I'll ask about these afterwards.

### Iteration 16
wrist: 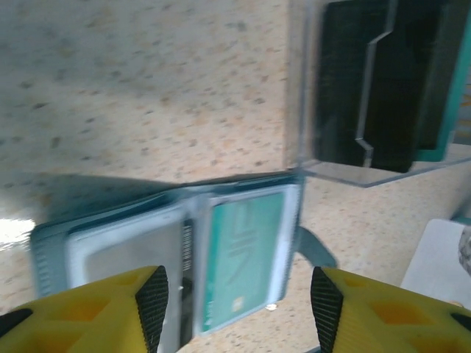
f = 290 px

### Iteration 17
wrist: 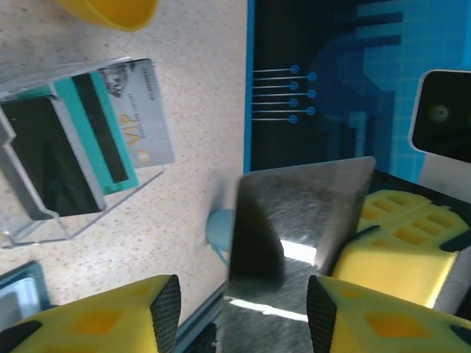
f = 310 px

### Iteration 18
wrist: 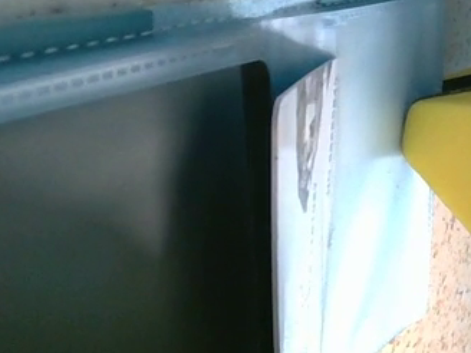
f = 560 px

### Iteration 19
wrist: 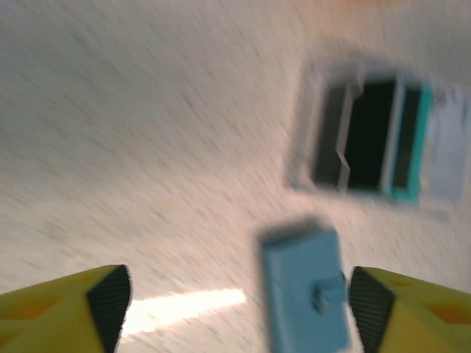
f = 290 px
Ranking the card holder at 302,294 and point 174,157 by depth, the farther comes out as the card holder at 302,294.
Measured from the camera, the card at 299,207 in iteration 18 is 9.7 cm away.
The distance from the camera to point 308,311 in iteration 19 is 22.4 cm.
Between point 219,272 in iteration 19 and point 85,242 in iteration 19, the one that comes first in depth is point 85,242 in iteration 19.
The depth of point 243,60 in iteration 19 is 21.5 cm.
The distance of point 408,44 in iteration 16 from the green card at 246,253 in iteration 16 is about 14.3 cm.
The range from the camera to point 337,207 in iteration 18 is 12.4 cm.
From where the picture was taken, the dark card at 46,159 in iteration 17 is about 20.2 cm away.
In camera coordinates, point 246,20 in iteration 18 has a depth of 9.8 cm.
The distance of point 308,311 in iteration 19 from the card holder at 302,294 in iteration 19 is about 1.5 cm.
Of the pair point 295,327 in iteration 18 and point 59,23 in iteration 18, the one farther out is point 295,327 in iteration 18.
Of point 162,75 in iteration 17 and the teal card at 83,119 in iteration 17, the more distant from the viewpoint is point 162,75 in iteration 17.
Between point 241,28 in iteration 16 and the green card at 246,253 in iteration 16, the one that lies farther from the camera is the green card at 246,253 in iteration 16.
